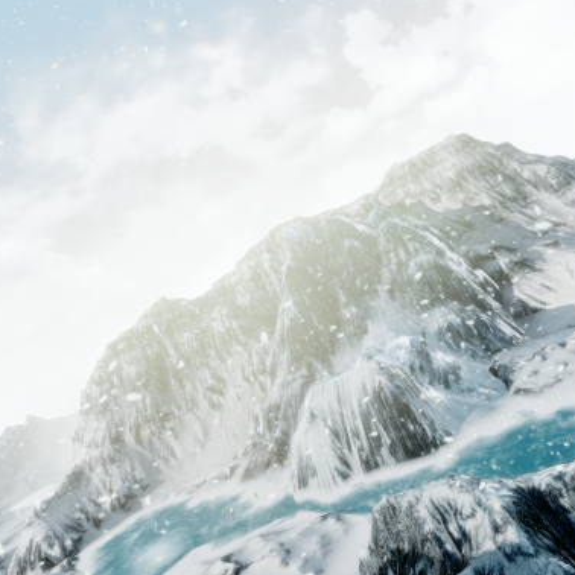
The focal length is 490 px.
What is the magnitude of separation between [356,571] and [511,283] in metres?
9.07

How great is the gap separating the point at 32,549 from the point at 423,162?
17159 millimetres

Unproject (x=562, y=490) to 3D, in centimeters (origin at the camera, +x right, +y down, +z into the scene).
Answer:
(205, 153, 433)

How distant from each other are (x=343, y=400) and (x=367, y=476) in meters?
1.48

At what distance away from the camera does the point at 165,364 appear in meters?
16.7

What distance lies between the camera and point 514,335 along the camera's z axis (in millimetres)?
11765

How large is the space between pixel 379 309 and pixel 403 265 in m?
1.55

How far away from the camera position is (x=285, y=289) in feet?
51.2

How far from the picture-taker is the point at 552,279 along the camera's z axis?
41.9 feet

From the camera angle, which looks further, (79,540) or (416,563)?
(79,540)

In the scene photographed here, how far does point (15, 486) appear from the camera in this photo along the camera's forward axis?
29.9 meters

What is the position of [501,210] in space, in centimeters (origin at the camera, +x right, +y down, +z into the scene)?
(637, -244, 1602)

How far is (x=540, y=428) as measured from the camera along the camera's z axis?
8219mm

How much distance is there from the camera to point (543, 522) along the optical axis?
13.9 feet

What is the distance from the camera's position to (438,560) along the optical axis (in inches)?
172

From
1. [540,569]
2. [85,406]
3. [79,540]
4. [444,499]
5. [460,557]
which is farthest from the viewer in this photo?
[85,406]

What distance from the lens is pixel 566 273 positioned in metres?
12.7

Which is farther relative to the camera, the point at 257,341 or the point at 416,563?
the point at 257,341

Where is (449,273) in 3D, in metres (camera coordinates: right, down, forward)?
(3.98, -0.43, 13.25)

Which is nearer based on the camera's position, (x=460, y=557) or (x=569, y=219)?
(x=460, y=557)

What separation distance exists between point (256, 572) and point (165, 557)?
13.1 feet

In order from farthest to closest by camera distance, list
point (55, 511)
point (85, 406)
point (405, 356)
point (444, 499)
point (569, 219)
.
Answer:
point (85, 406)
point (569, 219)
point (55, 511)
point (405, 356)
point (444, 499)

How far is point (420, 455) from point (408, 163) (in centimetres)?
1300
